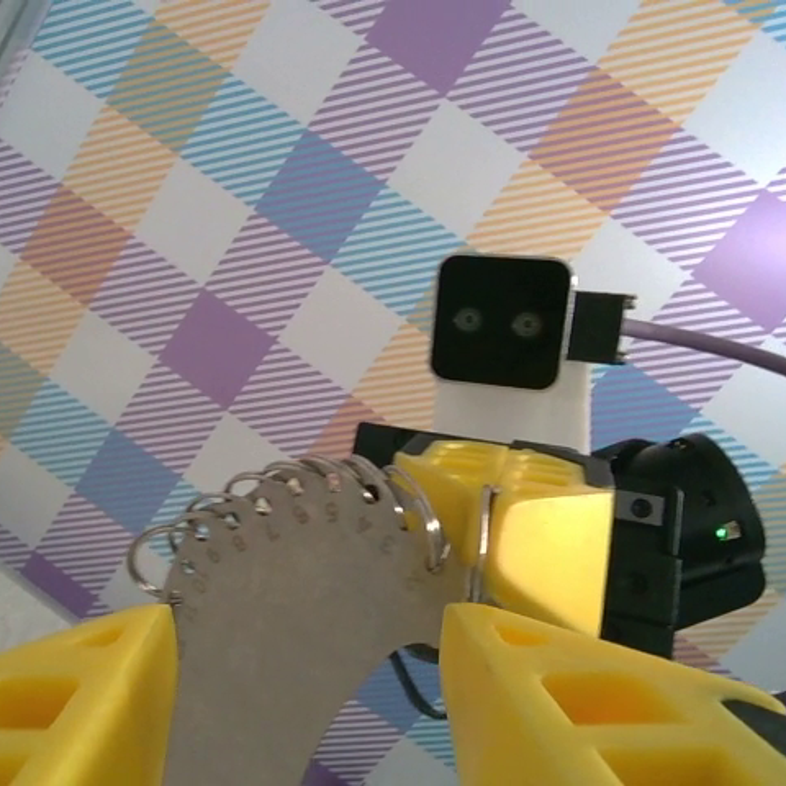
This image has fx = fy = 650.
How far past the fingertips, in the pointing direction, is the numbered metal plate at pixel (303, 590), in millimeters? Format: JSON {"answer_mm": 40}
